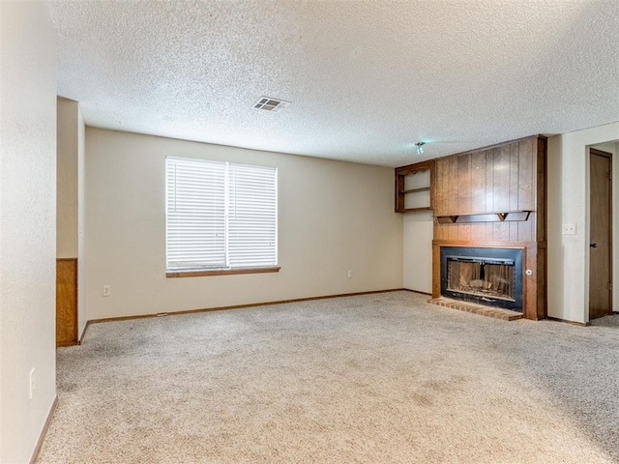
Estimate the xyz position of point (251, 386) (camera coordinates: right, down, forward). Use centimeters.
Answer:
(-40, 106, 245)

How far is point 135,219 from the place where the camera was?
14.6ft

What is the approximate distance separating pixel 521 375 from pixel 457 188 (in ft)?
10.8

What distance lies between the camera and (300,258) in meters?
5.63

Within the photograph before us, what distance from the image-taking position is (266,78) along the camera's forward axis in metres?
2.85

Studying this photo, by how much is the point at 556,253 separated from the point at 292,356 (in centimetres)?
357

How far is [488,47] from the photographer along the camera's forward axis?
7.72 feet

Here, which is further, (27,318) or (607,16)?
(607,16)

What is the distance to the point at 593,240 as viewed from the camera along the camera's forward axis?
449cm

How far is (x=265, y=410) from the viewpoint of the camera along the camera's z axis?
2119mm

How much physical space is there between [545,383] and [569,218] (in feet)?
8.53

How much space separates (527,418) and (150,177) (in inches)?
176

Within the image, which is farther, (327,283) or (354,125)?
(327,283)

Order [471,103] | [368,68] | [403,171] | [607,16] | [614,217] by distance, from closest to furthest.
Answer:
[607,16]
[368,68]
[471,103]
[614,217]
[403,171]

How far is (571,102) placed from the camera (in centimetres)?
332

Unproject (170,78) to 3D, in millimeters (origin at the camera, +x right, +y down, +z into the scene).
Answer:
(-1106, -1222, 2836)

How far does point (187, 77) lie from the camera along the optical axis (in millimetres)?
2812

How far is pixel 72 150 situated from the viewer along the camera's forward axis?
3410 millimetres

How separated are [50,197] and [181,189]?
8.97 feet

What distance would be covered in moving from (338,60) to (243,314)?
3274 millimetres

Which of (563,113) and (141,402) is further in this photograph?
(563,113)

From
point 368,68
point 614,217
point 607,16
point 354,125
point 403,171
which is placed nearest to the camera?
point 607,16

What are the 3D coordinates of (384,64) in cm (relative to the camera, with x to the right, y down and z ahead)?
(55, -123, 260)
